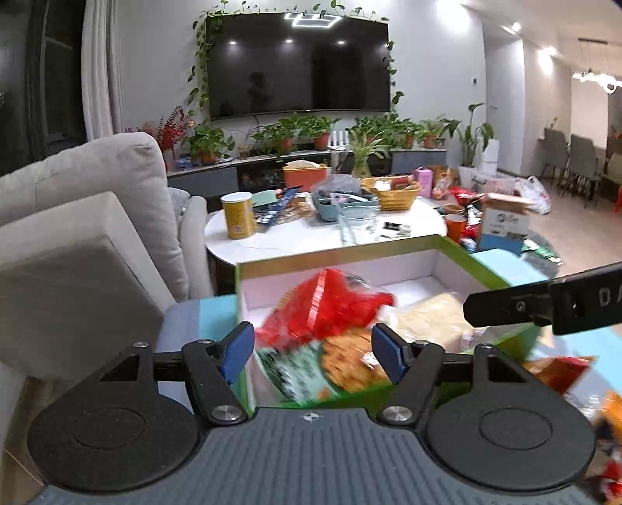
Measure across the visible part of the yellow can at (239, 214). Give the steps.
Physical span ≈ 7.8 cm
Opposite edges: (225, 217), (253, 213)
Span in pixels = √((253 − 225)² + (217 − 213)²) = 28 px
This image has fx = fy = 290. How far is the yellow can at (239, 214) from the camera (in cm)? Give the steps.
Distance = focal length × physical span ÷ span in pixels = 290 × 7.8 ÷ 28 = 80.8 cm
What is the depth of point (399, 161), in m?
2.444
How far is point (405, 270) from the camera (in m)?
0.391
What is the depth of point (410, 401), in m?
0.065
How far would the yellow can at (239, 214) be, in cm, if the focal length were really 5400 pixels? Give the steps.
Distance = focal length × physical span ÷ span in pixels = 5400 × 7.8 ÷ 28 = 1504.3 cm
